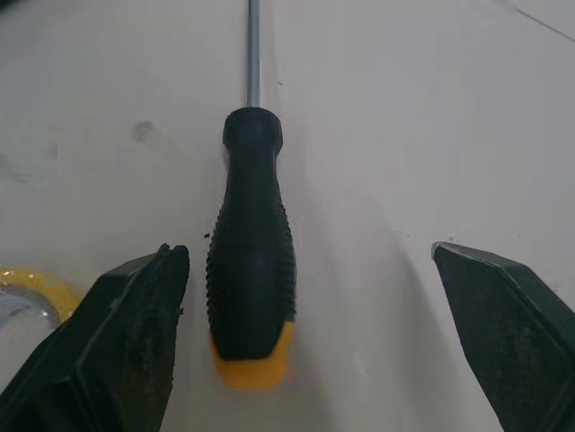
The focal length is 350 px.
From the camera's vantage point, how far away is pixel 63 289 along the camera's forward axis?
104mm

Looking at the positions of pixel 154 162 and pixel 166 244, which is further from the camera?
pixel 154 162

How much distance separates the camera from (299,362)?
10.4 cm

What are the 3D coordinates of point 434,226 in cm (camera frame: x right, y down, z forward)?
(5.1, 0.4, 12.2)

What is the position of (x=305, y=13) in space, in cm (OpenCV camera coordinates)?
(0.8, -8.9, 15.6)

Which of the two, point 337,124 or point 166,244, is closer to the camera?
point 166,244

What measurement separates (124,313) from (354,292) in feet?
0.24

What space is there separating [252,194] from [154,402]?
55 millimetres

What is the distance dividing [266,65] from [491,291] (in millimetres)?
118

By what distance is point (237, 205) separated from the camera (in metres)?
0.10

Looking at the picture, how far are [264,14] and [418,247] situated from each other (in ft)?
0.39

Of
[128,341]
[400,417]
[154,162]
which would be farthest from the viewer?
[154,162]

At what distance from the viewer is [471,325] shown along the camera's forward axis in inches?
3.15

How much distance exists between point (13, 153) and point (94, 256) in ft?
0.18

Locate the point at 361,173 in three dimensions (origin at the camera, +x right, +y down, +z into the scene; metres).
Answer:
(0.027, -0.015, 0.129)

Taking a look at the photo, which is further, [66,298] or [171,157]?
[171,157]

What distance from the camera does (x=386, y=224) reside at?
12.2cm

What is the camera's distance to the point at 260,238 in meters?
0.09

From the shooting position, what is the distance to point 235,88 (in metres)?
0.14

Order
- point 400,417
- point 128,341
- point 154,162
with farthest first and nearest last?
1. point 154,162
2. point 400,417
3. point 128,341

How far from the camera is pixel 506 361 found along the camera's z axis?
67 millimetres

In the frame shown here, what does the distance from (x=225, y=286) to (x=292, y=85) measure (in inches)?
3.56

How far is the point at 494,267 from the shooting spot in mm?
70
